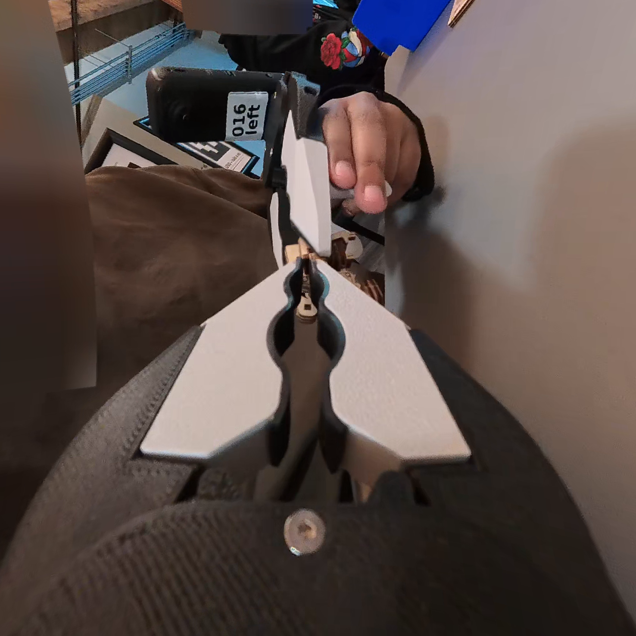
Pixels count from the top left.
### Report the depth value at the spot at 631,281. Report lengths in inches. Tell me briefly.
About 4.5 inches from the camera.

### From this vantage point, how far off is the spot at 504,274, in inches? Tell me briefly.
Estimated at 6.6 inches.

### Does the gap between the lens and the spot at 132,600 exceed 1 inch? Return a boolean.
true

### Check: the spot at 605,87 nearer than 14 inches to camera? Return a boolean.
true

